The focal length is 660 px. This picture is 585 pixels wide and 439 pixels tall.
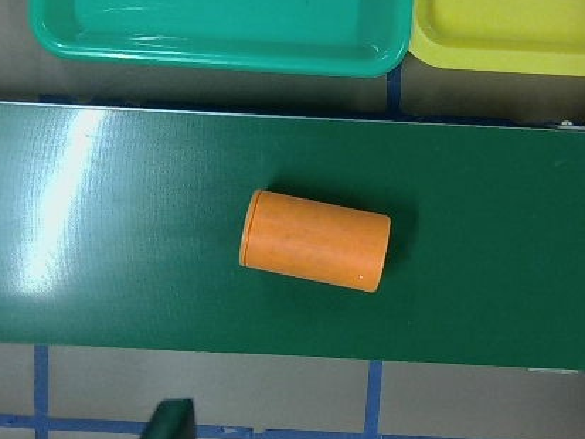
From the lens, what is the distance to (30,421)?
0.52 metres

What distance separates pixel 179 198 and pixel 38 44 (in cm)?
16.2

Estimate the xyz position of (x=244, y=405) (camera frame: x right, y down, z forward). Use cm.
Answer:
(-3.5, 13.8, 50.4)

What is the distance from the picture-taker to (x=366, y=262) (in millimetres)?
376

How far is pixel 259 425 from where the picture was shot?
1.659ft

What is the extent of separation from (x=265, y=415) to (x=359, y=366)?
0.260 ft

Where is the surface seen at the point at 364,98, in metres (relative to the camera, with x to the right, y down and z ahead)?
(0.051, -0.085, 0.457)

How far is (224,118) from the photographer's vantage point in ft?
1.31

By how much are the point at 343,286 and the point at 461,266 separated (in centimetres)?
7.7

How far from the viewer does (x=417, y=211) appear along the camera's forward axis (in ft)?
1.32

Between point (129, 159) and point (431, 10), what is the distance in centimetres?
22.3

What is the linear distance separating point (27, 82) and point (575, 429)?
1.545 feet

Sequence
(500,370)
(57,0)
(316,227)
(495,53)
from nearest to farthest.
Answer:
(316,227), (495,53), (57,0), (500,370)

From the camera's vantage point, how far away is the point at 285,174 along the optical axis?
0.41 m

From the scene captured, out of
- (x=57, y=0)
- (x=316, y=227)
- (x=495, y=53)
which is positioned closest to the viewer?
(x=316, y=227)

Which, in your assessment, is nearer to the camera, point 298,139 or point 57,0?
point 298,139

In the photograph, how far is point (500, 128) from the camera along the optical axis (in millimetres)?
388

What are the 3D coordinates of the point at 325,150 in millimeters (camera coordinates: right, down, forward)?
(20, -42, 400)

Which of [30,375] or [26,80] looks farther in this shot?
[30,375]

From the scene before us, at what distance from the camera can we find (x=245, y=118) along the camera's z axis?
15.74 inches

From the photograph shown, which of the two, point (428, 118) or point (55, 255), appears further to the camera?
point (428, 118)

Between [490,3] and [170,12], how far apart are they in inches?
8.69

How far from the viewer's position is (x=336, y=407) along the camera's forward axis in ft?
1.64
